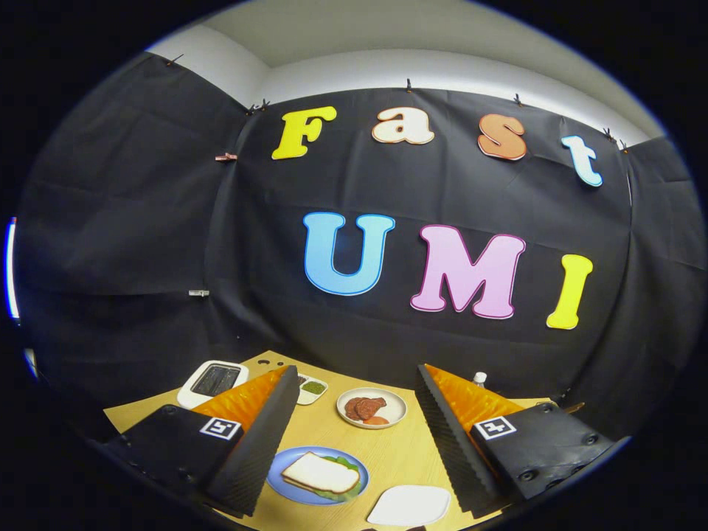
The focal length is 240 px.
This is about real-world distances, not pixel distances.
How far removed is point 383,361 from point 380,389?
0.147 metres

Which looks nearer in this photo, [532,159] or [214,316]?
[532,159]

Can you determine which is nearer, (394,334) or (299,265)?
(394,334)

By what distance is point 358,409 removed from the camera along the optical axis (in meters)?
0.546

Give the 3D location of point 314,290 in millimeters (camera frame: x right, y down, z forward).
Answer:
(-146, 107, 881)

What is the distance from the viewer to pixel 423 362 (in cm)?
74.3

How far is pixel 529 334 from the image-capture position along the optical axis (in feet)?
2.064

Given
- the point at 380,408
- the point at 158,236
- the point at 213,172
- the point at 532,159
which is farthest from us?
the point at 213,172

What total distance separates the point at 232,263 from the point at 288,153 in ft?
2.086

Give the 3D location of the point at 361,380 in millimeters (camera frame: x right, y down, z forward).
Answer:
(21, 458, 750)

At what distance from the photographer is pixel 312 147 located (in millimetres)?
923

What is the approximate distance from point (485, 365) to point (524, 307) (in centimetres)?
26.5

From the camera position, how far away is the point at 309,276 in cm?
88.1

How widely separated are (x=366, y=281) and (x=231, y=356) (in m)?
0.819

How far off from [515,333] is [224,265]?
1.245 m

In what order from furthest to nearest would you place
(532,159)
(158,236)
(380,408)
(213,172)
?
(213,172)
(158,236)
(532,159)
(380,408)

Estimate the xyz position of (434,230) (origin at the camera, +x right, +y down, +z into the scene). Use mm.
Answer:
(258, -131, 741)

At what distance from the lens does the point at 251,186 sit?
100.8 cm

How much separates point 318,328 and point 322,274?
23.6 cm

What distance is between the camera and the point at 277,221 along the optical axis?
3.094 ft

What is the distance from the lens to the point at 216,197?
1.032 meters

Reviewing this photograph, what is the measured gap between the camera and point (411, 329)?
0.761 m

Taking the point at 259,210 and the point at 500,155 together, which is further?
the point at 259,210
